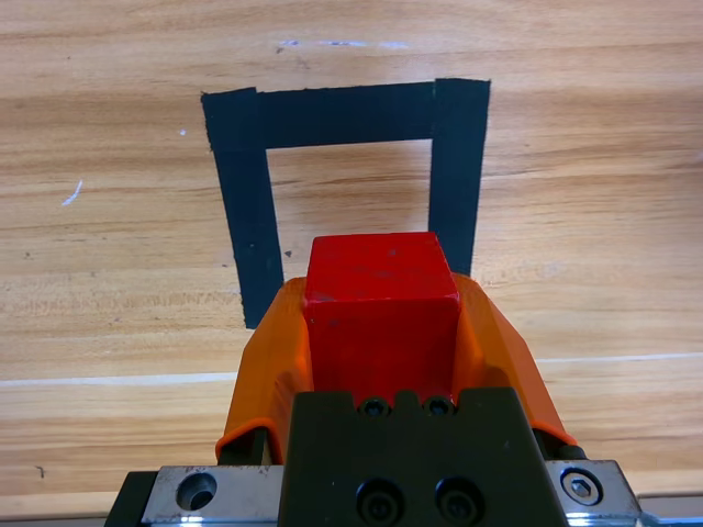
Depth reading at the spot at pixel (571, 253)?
18.5 cm.
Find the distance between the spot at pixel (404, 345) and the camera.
11.5 cm.
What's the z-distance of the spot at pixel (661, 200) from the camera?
17.4 cm.
